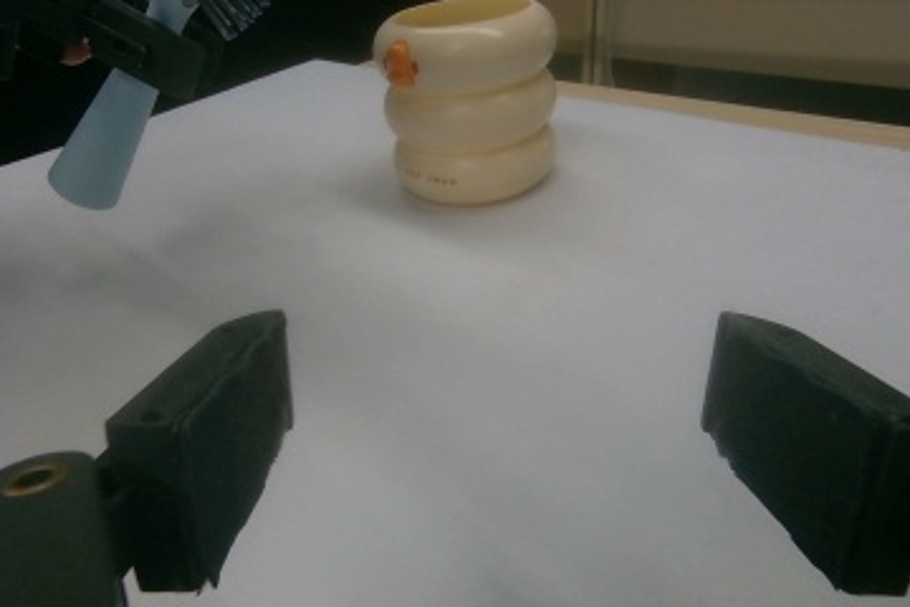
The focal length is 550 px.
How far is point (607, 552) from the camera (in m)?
0.161
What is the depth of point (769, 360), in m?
0.078
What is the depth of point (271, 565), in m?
0.169
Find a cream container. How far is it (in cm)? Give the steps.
Pixel: (471, 107)
Edge pixels: (385, 102), (554, 102)
Apparent size = 554 - 385 = 169 px
Real size ≈ 9.7 cm
Distance from the camera = focal length × real size / apparent size = 550 × 9.7 / 169 = 31.6 cm
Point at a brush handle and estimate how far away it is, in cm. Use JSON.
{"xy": [104, 145], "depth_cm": 24.9}
